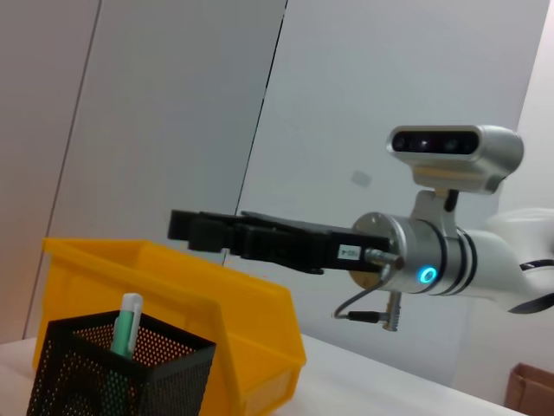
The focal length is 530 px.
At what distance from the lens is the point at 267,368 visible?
0.500 meters

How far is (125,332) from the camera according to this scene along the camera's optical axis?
0.330 meters

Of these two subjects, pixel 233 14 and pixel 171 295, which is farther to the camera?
pixel 233 14

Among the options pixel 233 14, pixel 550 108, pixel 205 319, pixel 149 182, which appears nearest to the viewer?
pixel 205 319

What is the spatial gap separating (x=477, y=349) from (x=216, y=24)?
8.585 ft

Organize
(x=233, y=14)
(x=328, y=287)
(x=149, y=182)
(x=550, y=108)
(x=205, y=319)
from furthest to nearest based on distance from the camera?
(x=550, y=108) > (x=328, y=287) > (x=233, y=14) > (x=149, y=182) > (x=205, y=319)

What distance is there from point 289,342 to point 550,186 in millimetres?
2606

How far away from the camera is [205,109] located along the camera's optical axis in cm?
75.8

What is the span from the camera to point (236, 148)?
2.866 feet

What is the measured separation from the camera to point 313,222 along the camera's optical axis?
89.2cm

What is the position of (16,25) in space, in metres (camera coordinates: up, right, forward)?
(0.158, -0.218, 0.455)

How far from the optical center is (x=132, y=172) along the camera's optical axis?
25.12 inches

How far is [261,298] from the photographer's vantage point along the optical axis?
520 millimetres

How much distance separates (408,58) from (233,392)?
65.0 cm

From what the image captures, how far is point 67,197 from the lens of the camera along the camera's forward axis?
1.812 feet

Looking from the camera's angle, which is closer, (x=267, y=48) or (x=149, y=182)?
(x=149, y=182)

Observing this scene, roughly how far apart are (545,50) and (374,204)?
2.379 meters

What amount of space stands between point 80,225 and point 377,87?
1.724ft

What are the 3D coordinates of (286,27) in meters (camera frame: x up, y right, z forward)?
(0.319, 0.027, 0.922)

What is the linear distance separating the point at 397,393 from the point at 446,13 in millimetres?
578

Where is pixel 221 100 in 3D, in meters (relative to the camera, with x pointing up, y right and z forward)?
(0.164, -0.075, 0.791)

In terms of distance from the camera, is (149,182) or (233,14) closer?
(149,182)

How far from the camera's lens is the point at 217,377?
39.2 cm
